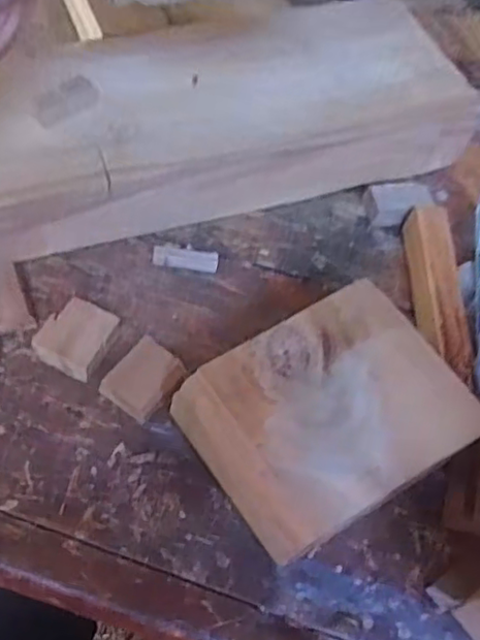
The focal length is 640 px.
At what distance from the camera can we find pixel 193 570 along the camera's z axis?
0.816ft

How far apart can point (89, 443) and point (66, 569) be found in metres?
0.058

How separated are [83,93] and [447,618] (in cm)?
30.1

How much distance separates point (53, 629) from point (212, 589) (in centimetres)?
40.0

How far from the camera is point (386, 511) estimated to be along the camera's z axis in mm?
282

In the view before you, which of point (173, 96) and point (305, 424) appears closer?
point (305, 424)

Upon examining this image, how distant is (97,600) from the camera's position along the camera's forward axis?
234 mm

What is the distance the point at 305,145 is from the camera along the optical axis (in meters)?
0.366

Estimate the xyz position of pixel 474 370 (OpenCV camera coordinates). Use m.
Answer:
(0.107, 0.027, 0.316)

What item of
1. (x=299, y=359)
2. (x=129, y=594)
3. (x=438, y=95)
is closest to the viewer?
(x=129, y=594)

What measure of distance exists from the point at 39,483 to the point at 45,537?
0.96 inches

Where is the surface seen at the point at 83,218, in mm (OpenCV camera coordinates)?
(-78, -47, 325)

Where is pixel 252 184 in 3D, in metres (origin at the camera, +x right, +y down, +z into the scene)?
(0.004, -0.066, 0.365)

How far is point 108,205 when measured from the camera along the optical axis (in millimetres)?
327

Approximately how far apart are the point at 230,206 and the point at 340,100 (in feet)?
0.261

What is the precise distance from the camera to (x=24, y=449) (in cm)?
26.5

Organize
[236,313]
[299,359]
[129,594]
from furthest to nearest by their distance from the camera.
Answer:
[236,313] > [299,359] > [129,594]

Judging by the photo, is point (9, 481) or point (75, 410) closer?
point (9, 481)

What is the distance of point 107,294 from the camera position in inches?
12.81

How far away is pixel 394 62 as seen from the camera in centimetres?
41.3

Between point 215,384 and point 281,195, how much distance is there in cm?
15.2

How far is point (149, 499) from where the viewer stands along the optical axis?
0.263 meters

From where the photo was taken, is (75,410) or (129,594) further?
(75,410)
